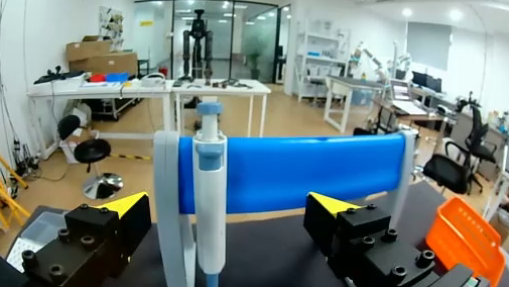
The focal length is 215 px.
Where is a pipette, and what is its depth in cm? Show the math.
Pixel: (208, 198)
Endpoints: (194, 203), (226, 203)
Apparent size = 226 − 194 = 32 px
Actual size ≈ 2.3 cm
Distance from the camera = focal length × actual size ÷ apparent size = 215 × 2.3 ÷ 32 = 15.5 cm
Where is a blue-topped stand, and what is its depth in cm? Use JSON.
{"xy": [296, 167], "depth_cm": 18.2}
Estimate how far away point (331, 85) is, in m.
3.10
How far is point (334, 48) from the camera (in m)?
4.23
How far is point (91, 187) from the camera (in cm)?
144.9
